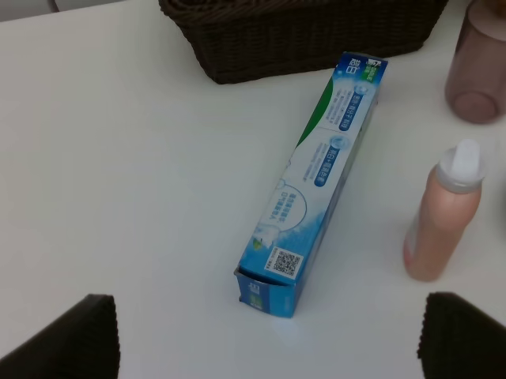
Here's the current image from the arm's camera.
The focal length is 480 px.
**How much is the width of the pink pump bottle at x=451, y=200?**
31 mm.

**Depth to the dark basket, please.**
448 mm.

